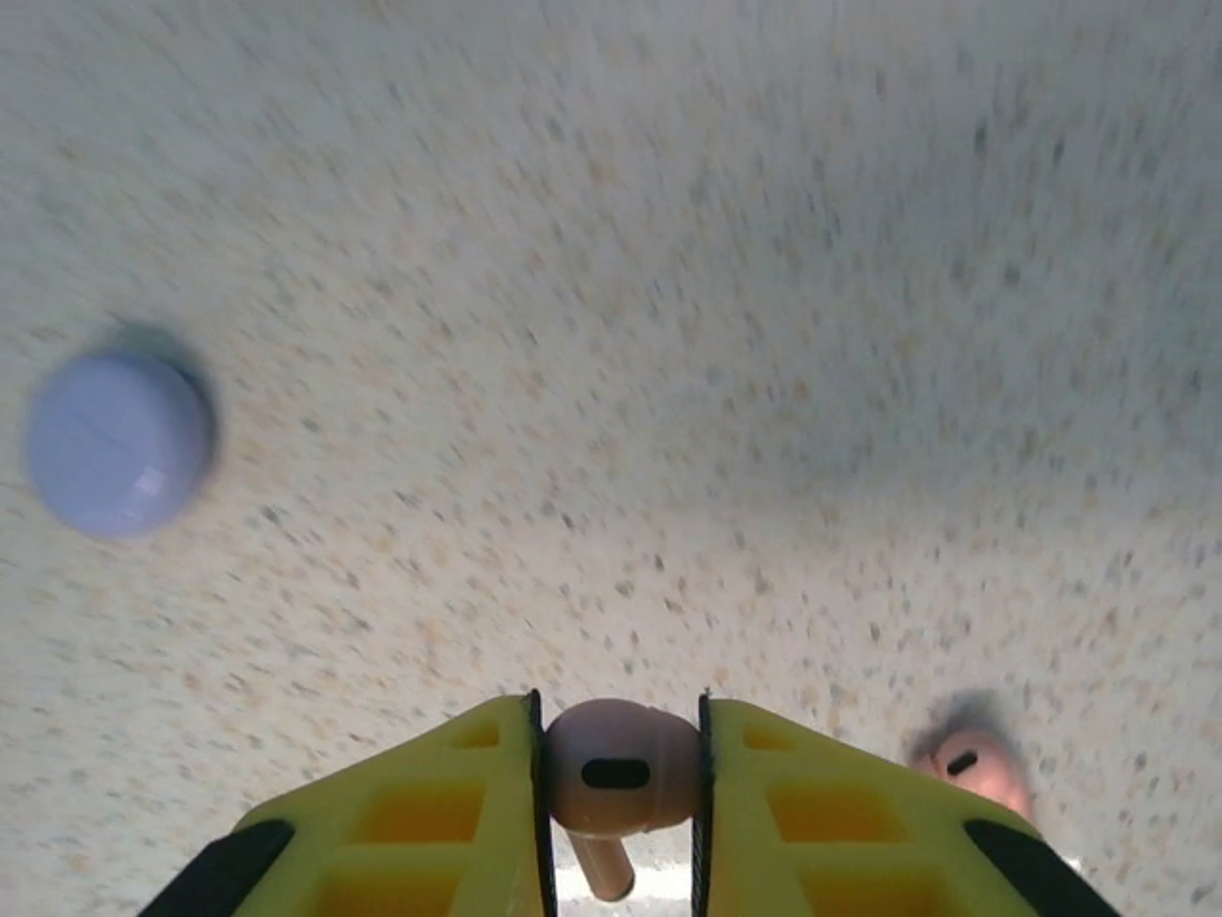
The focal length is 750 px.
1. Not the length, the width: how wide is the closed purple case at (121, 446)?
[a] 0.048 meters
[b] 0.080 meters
a
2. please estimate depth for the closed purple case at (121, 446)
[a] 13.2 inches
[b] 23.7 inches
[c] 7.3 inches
c
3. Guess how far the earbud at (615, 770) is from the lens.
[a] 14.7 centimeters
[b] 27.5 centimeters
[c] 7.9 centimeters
c
